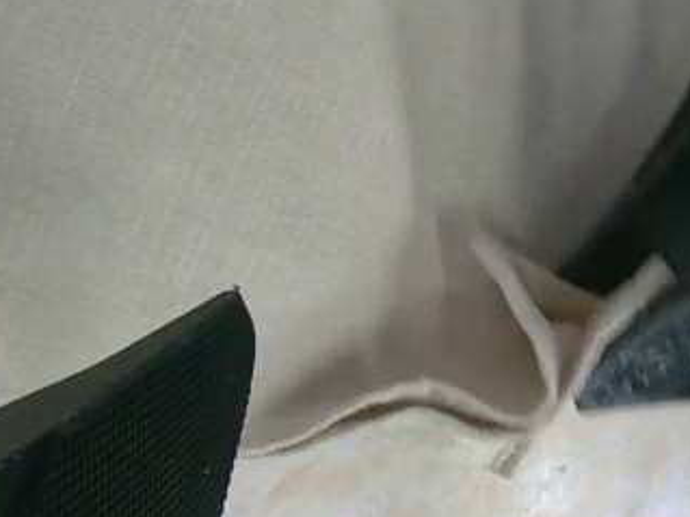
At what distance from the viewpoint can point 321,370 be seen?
269 mm

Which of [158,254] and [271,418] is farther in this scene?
[271,418]

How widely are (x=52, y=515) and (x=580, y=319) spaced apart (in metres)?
0.216

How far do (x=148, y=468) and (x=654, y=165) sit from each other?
190mm

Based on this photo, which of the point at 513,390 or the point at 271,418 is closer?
the point at 271,418

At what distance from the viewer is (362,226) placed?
263 mm

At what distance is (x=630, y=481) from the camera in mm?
361

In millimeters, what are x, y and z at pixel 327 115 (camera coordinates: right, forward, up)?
(-4, 249, 38)

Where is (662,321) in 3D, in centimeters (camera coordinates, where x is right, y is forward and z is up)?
(8.1, 23.1, -1.6)

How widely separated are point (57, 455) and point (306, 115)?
6.34 inches

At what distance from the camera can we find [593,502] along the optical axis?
0.352 metres

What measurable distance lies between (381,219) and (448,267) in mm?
30

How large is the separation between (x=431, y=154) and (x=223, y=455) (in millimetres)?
147

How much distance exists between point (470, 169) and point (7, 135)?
0.414 feet

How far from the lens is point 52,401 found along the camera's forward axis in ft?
0.351

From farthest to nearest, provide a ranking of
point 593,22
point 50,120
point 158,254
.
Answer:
point 593,22, point 158,254, point 50,120

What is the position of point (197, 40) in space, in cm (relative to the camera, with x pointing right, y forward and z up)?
(-3.3, 22.6, 5.1)

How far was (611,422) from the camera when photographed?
0.345 metres

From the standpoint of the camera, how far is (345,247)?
0.262 m

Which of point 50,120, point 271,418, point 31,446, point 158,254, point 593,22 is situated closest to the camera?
point 31,446

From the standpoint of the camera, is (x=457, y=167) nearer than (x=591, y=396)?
No

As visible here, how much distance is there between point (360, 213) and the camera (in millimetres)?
261

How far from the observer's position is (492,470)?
0.316m
